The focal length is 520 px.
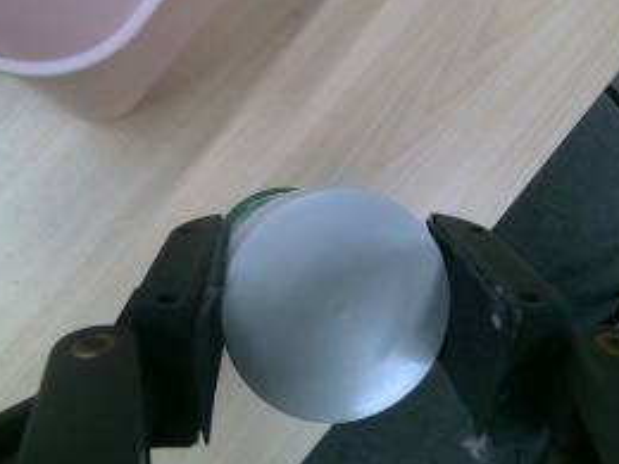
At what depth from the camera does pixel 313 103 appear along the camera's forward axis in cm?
24.7

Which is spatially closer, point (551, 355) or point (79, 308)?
point (551, 355)

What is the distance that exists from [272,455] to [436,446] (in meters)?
0.149

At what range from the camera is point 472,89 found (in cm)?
27.2

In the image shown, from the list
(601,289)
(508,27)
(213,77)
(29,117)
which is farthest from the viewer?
(601,289)

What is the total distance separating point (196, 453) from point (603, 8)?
1.042ft

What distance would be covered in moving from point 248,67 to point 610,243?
0.968 feet

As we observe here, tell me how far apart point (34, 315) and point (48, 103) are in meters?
0.091

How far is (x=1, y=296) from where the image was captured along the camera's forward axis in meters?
0.211

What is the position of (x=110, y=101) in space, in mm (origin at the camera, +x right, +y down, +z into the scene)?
(-72, -47, 180)

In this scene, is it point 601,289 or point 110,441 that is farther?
point 601,289

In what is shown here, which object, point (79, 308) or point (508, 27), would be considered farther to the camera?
point (508, 27)

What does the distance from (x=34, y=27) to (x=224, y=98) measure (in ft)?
0.274

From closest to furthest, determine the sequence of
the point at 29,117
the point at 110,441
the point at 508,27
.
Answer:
the point at 110,441, the point at 29,117, the point at 508,27

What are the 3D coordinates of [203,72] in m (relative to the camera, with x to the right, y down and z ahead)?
(-0.048, -0.072, 0.229)

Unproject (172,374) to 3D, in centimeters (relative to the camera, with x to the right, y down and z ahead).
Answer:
(-1.9, 2.0, 7.2)

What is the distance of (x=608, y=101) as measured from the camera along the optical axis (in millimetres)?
406

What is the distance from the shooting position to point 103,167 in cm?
21.9

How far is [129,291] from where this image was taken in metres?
0.227

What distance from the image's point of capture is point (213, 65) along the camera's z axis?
0.755 ft

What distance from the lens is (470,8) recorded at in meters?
0.267

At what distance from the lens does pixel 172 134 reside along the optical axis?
22.7 centimetres

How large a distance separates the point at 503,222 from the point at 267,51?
22.6 centimetres
